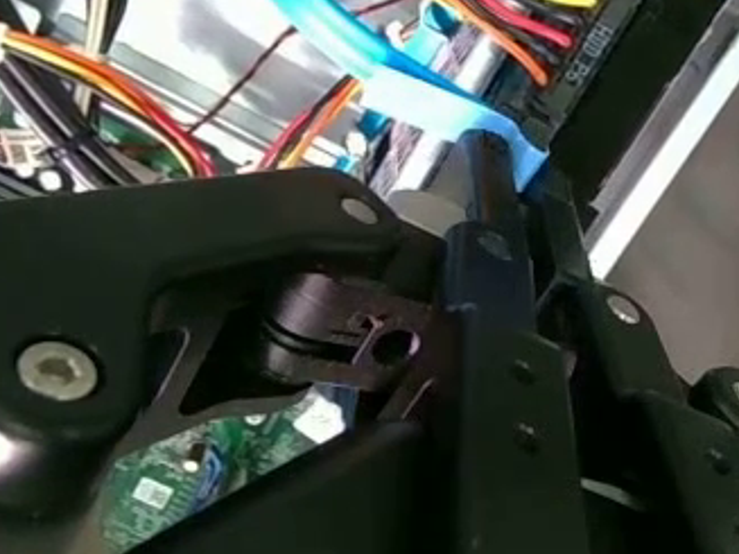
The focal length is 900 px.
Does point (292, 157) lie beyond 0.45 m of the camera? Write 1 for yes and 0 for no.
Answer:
0
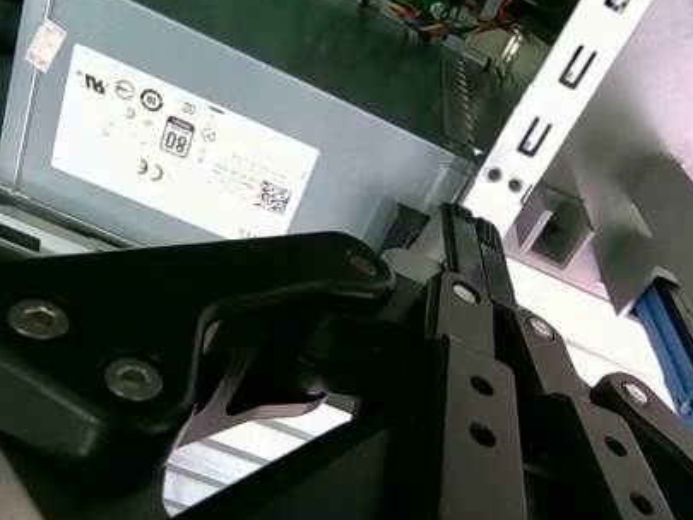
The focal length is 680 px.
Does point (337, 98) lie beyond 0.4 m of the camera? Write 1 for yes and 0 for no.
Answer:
0
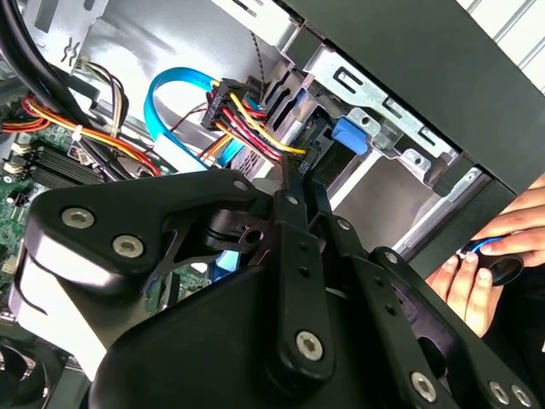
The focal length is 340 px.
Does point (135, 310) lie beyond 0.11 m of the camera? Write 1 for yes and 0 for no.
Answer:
0
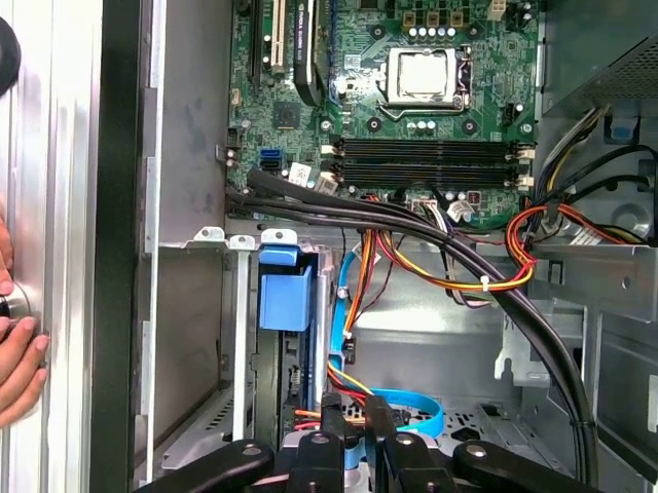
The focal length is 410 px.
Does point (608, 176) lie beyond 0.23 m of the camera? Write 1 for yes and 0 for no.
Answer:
1
